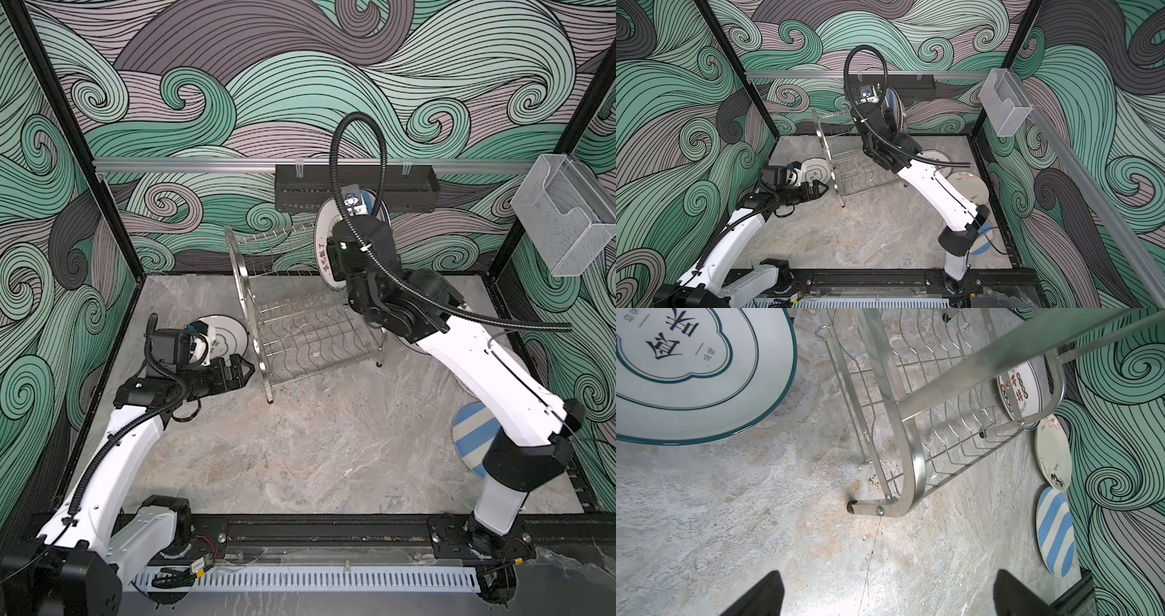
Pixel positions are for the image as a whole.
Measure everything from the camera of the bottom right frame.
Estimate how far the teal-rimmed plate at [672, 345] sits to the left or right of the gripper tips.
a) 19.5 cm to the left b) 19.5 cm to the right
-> a
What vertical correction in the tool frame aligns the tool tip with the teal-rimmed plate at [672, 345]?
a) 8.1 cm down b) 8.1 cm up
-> b
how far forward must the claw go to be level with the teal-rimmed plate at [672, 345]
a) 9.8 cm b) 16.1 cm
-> b
